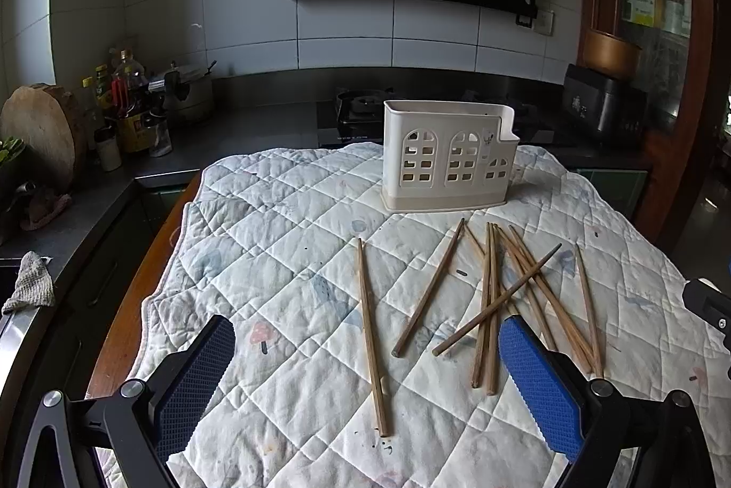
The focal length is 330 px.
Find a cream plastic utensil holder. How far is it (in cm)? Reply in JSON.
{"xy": [447, 153], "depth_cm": 41.7}
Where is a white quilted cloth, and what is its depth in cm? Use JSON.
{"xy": [287, 469], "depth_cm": 18.2}
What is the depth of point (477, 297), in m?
0.329
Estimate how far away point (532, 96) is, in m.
1.183
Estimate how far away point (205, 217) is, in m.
0.432
